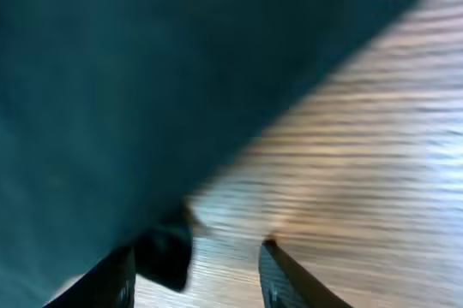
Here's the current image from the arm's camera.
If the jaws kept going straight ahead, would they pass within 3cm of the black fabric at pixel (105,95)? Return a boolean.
False
